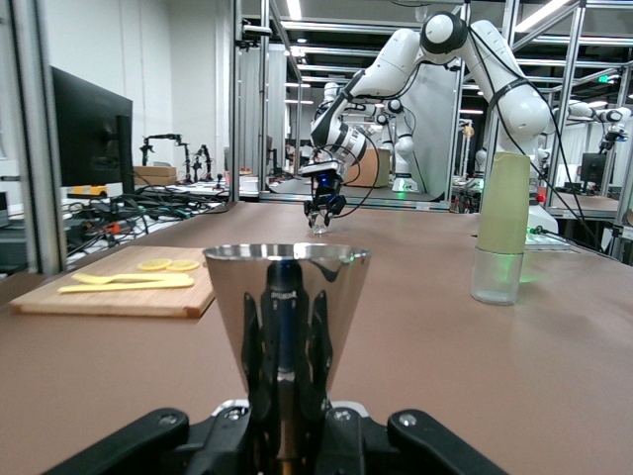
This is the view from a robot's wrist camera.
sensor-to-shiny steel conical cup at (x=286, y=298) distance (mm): 84
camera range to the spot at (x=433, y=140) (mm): 2721
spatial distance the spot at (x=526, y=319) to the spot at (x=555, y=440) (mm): 272
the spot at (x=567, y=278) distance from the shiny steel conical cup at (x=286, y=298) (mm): 838
